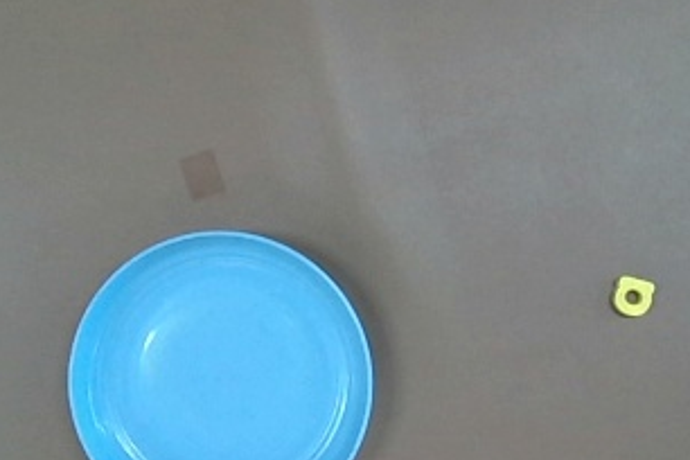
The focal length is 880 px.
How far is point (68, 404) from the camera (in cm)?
58.9
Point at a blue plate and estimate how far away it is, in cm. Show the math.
Pixel: (219, 375)
Edge pixels: (68, 383), (370, 383)
Size in pixels = 370 - 68 = 302 px
Physical size ≈ 19.6 cm
Distance from the camera = focal length · physical size / size in pixels = 880 · 19.6 / 302 = 57.1 cm
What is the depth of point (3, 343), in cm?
58.8
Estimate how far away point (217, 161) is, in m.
0.583
